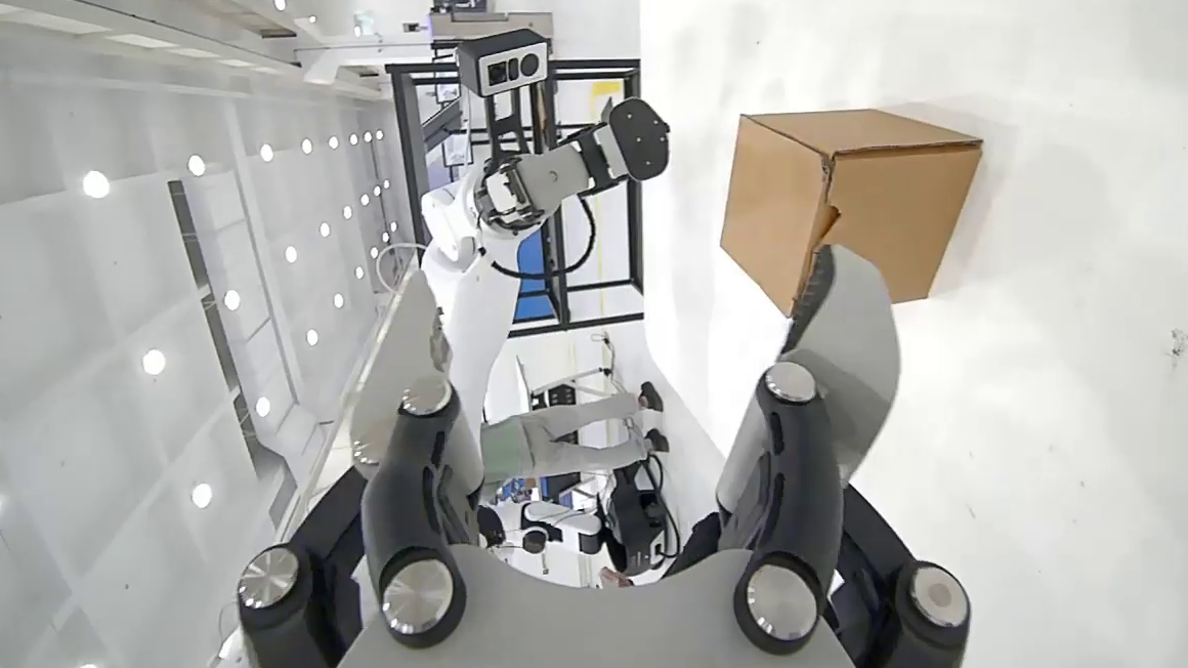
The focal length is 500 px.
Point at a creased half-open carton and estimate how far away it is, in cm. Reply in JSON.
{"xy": [879, 183], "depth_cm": 21.1}
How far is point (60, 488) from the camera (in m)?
3.053
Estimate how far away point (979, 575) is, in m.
0.239
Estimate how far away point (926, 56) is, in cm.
23.7
